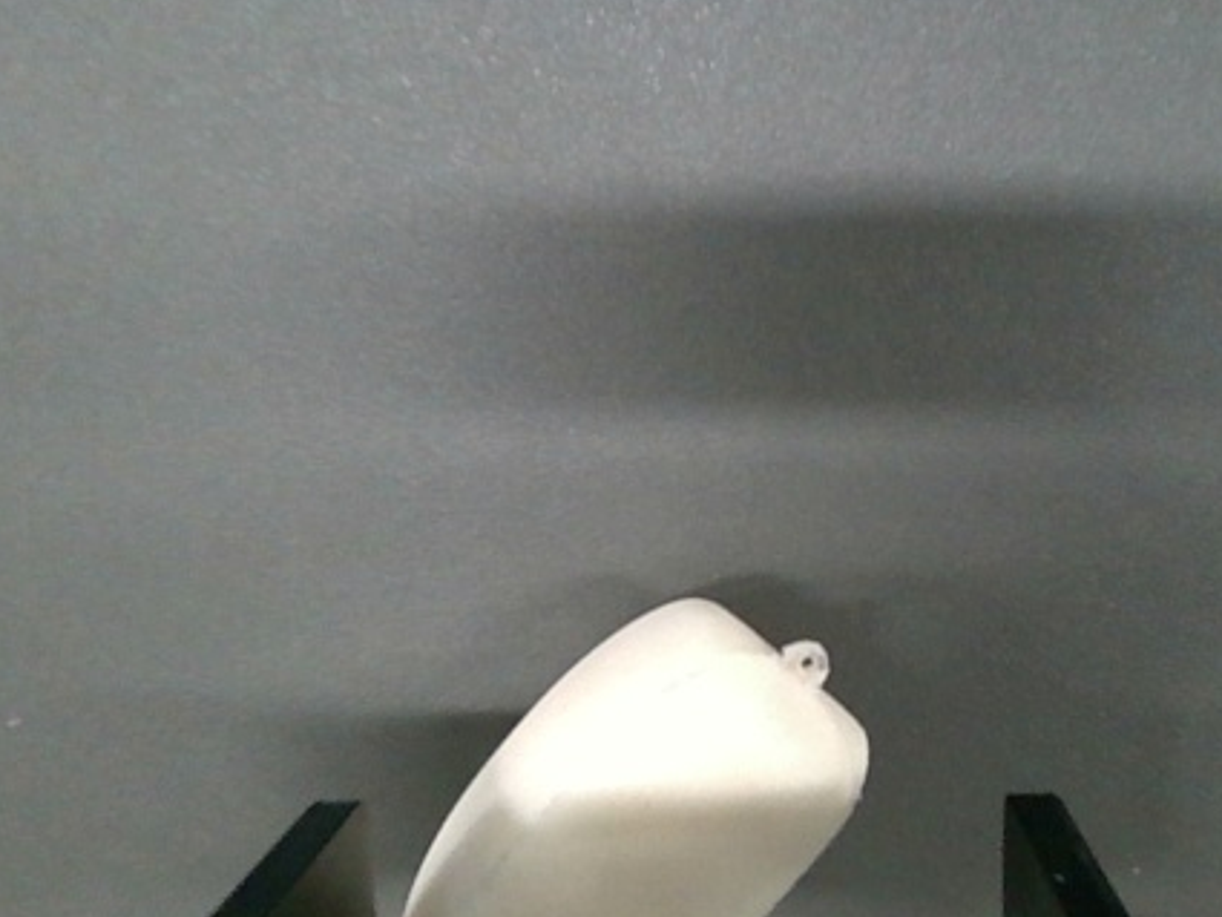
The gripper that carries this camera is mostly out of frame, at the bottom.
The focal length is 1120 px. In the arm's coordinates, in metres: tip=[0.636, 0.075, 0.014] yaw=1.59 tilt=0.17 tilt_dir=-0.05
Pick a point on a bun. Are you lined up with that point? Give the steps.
Bun: pixel (654, 829)
Going straight down, the gripper lands at: (692, 873)
Gap right in the image ~ -0.003 m
Gap up in the image ~ 0.019 m
Image right, in the arm's axes = (cos(yaw), sin(yaw)) = (cos(1.59), sin(1.59)) = (-0.019, 1.000)
Image up, in the arm's axes = (-sin(yaw), cos(yaw)) = (-1.000, -0.019)
Move = gap right * image right + gap up * image up = -0.003 * (-0.019, 1.000) + 0.019 * (-1.000, -0.019) = (-0.019, -0.003) m
Target = tip + move = (0.636, 0.075) + (-0.019, -0.003) = (0.617, 0.072) m
Length of the move = sqrt((-0.019)**2 + (-0.003)**2) = 0.019 m
Lined up (within 0.02 m)? 0.019 < 0.02, so yes
